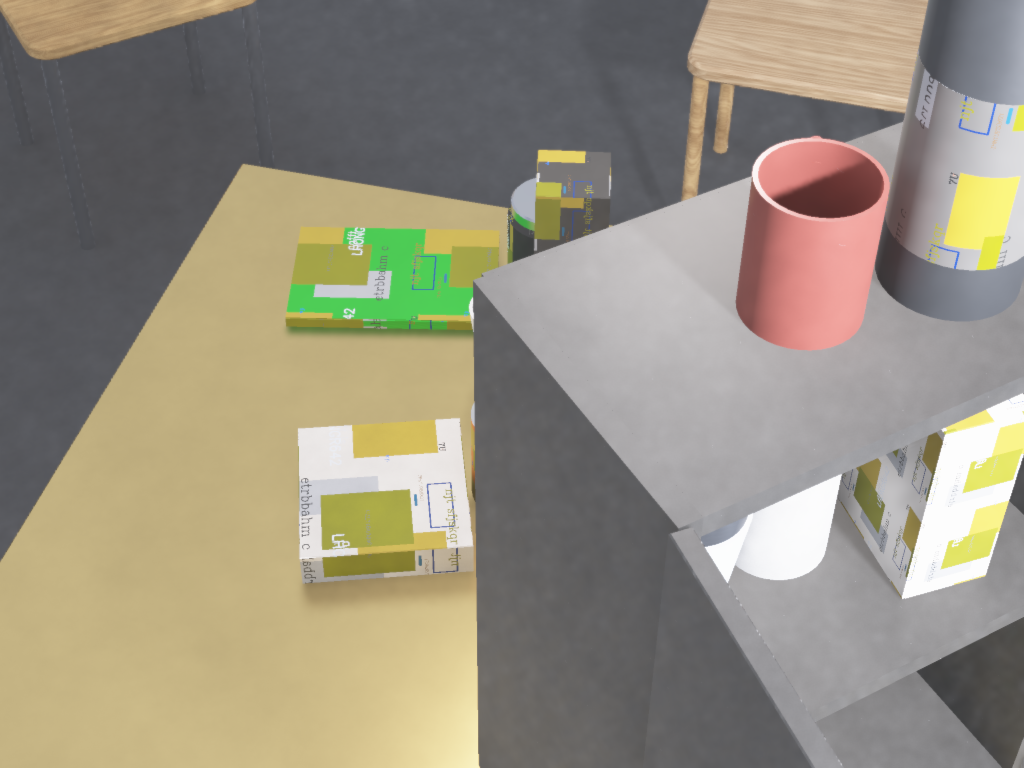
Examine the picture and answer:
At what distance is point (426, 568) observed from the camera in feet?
5.07

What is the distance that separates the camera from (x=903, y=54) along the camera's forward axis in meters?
2.99

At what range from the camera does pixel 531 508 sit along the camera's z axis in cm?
108.9

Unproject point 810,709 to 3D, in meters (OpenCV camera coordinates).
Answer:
(0.196, 0.214, 1.127)

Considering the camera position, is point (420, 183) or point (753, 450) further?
point (420, 183)

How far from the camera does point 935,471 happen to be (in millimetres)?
1101

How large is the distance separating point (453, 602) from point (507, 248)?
458mm

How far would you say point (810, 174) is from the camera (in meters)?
1.00

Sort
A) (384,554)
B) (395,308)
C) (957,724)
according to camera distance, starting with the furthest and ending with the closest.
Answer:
1. (395,308)
2. (384,554)
3. (957,724)

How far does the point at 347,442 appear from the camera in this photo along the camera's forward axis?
5.316 ft

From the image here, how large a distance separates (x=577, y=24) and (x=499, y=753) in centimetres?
277.7

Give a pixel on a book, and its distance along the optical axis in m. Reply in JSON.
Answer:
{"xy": [388, 277], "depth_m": 1.827}

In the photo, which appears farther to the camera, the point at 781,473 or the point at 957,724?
the point at 957,724

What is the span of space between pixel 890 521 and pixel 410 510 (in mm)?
518

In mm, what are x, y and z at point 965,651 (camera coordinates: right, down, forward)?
(365, 215, 1382)

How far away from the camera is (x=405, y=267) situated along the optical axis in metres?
1.84

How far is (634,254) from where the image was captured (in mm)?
1061

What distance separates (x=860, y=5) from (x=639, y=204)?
1.941 feet

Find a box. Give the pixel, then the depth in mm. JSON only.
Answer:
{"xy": [383, 501], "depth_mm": 1568}
